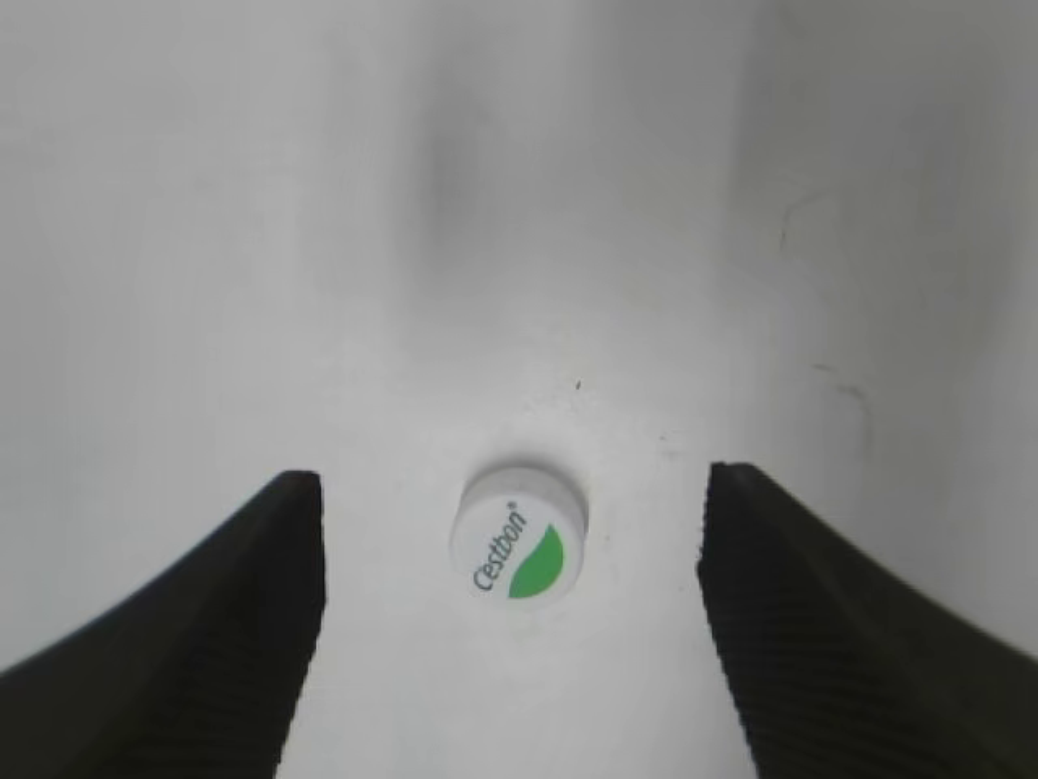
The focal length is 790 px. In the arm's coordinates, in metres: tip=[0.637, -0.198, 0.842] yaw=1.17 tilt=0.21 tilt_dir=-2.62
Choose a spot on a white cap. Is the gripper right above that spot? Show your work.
White cap: at (521, 526)
Where the gripper would land: (556, 387)
Error right in the picture ≈ -0.007 m
Error up in the picture ≈ -0.032 m
Picture right, in the arm's axes = (cos(yaw), sin(yaw)) = (cos(1.17), sin(1.17)) = (0.390, 0.921)
Picture up, in the arm's axes = (-sin(yaw), cos(yaw)) = (-0.921, 0.390)
Move = error right × picture right + error up × picture up = -0.007 × (0.390, 0.921) + (-0.032) × (-0.921, 0.390) = (0.027, -0.019) m
New position = tip + move = (0.637, -0.198) + (0.027, -0.019) = (0.664, -0.217) m
Length of the move = √(0.027² + (-0.019)²) = 0.033 m
Lined up (within 0.02 m)? 0.033 ≥ 0.02, so no
